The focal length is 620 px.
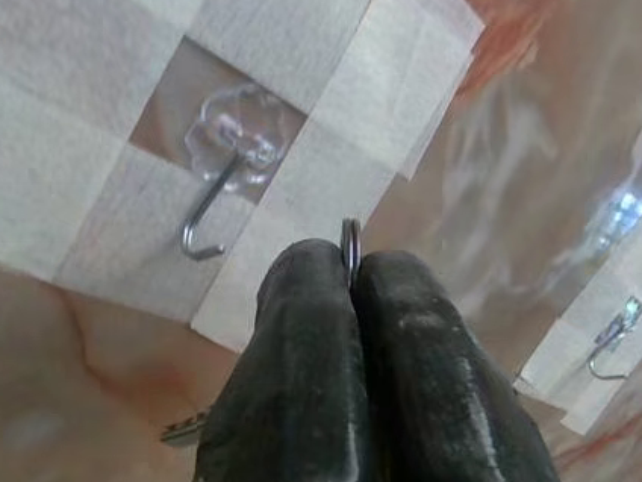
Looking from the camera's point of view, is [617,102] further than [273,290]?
Yes

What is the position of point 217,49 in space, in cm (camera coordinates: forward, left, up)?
(11.5, 2.0, 3.6)

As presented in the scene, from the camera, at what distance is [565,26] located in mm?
165

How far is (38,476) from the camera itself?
14.3 cm

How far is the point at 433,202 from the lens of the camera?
0.559 ft

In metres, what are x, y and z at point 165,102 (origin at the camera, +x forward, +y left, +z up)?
(0.115, 0.030, 0.026)

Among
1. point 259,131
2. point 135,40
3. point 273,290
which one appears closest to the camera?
point 273,290

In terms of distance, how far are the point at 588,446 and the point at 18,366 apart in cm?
31.9

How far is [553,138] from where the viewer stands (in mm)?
188

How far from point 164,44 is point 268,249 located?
0.179 feet

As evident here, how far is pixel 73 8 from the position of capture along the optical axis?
0.324 feet

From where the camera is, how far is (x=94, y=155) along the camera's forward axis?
113 millimetres

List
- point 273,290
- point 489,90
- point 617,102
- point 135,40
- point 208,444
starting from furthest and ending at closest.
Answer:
point 617,102, point 489,90, point 135,40, point 273,290, point 208,444

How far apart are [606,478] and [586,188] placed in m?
0.270

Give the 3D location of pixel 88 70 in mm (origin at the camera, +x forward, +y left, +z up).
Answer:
(105, 41, 30)

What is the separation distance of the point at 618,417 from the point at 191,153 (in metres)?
0.320

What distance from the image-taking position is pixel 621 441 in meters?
0.380

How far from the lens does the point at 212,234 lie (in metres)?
0.136

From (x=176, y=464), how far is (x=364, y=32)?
0.402 ft

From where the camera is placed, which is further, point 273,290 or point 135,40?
point 135,40

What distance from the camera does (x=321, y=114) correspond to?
0.135 metres

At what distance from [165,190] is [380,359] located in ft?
0.234
